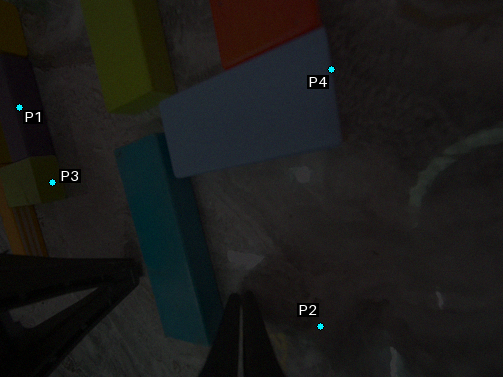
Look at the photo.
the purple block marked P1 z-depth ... 127 mm
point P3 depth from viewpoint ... 140 mm
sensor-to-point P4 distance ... 55 mm
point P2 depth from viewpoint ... 87 mm
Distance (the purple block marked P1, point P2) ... 208 mm
